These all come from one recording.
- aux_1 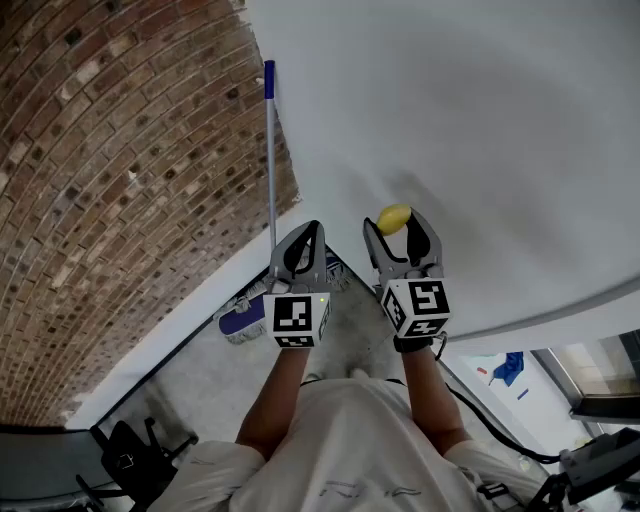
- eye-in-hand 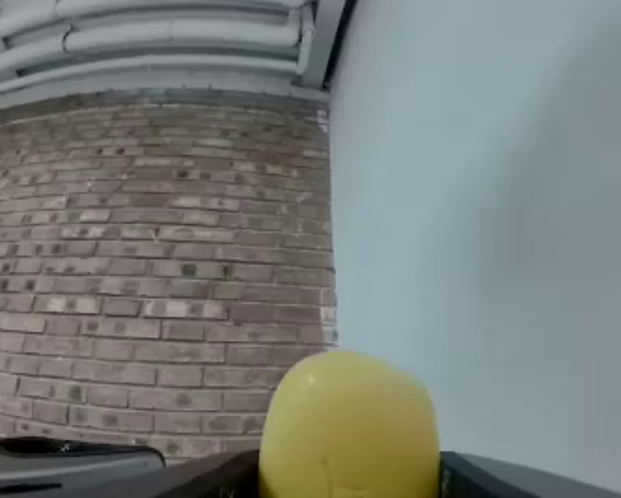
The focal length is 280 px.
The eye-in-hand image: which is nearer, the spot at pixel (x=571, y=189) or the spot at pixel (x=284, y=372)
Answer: spot at pixel (x=571, y=189)
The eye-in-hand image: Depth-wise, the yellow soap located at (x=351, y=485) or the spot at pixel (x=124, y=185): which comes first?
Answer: yellow soap located at (x=351, y=485)
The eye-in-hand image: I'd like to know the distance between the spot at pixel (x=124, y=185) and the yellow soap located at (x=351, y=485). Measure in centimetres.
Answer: 108.4
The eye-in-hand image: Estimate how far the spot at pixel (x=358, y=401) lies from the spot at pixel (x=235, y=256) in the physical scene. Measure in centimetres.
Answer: 77.7
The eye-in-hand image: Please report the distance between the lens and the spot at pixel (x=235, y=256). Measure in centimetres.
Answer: 81.3
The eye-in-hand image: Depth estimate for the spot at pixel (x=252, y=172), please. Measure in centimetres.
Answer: 99.0
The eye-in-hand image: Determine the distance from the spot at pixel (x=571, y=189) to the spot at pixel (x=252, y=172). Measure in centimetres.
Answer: 93.3
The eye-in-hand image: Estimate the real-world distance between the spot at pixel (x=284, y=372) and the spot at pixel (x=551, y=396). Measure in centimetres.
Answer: 60.7
